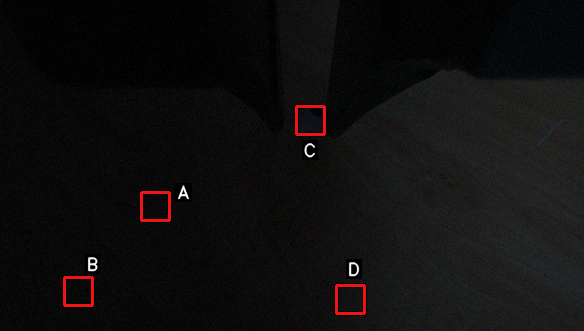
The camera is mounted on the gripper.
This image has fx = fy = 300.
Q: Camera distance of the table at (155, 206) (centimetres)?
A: 14.6cm
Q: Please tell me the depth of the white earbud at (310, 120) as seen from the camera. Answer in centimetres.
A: 15.3cm
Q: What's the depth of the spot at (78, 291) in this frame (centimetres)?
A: 13.1cm
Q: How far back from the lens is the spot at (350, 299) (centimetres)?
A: 12.2cm
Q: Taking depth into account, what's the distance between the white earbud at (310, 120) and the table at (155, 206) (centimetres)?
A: 8.8cm
